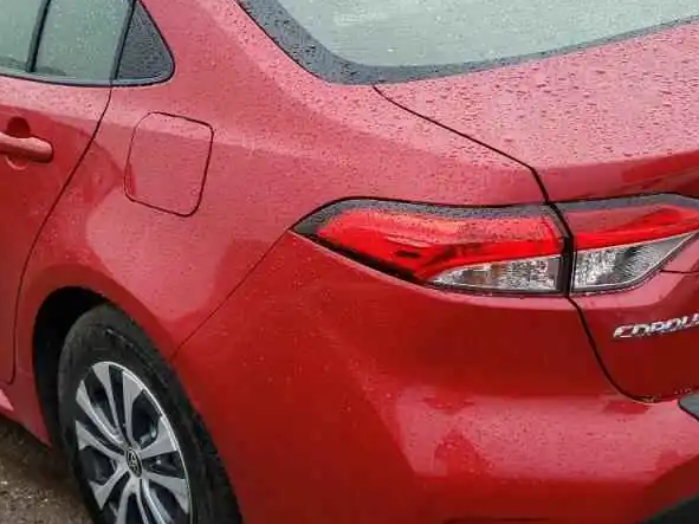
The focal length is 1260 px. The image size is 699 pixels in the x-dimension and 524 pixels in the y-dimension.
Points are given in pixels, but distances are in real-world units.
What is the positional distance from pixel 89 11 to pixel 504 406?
4.38 feet

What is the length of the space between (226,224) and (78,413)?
2.61ft

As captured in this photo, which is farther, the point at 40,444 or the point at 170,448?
the point at 40,444

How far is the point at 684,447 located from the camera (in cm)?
212

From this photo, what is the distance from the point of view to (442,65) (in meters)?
2.40

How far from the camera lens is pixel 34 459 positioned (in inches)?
139

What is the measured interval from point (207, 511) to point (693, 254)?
3.58 feet

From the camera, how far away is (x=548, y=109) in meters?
2.20

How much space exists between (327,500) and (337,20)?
937 millimetres

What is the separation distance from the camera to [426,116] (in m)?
2.19

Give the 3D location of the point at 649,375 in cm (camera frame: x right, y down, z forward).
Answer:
(50, 19, 212)

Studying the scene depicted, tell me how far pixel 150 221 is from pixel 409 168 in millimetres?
630

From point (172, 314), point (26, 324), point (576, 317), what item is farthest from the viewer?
point (26, 324)

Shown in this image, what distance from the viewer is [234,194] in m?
2.31

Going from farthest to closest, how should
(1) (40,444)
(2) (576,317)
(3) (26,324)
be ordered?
(1) (40,444), (3) (26,324), (2) (576,317)

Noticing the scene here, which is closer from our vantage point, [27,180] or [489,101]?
[489,101]

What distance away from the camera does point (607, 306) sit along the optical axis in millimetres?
2051

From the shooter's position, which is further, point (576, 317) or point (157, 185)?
point (157, 185)

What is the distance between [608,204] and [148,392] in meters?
1.07

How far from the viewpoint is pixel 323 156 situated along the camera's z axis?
220cm

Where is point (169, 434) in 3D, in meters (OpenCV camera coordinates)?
(-0.37, 0.35, 2.58)

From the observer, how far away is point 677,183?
2065 mm

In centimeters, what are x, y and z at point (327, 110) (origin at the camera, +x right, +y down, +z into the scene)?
(-4, -27, 224)
